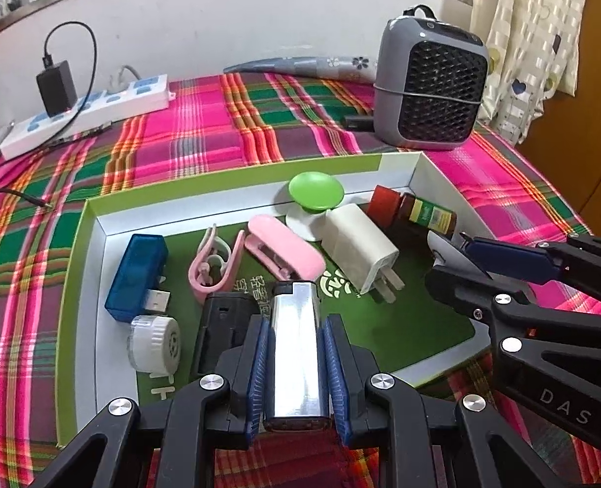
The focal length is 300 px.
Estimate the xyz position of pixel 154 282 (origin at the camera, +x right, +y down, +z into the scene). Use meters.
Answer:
(-0.081, 0.021, 0.154)

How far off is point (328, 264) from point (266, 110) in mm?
219

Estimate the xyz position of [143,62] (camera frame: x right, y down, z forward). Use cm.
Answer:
(-28.6, -33.6, 43.1)

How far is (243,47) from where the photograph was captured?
485 mm

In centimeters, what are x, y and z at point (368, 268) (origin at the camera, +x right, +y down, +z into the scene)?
(3.4, 1.2, 14.9)

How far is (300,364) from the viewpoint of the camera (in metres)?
0.101

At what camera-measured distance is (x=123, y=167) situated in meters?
0.230

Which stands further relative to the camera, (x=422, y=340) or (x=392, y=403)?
(x=422, y=340)

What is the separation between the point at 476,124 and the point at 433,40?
230mm

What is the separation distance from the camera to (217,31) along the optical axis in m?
0.443

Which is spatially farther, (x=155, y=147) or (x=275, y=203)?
(x=155, y=147)

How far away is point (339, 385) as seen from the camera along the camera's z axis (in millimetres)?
79

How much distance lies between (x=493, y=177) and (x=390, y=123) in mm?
131

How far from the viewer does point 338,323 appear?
0.361 feet

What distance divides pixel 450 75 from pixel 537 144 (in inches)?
33.84

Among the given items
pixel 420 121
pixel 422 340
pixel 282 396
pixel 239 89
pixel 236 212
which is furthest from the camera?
pixel 239 89

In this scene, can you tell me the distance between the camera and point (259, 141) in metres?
0.258

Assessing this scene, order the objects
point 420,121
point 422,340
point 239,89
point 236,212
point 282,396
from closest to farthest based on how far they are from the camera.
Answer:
1. point 282,396
2. point 422,340
3. point 236,212
4. point 420,121
5. point 239,89

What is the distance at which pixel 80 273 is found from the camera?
0.134m

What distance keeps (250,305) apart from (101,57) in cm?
55.8

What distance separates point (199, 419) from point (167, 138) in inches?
10.78

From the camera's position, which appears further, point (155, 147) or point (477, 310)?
point (155, 147)

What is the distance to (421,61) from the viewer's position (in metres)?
0.208
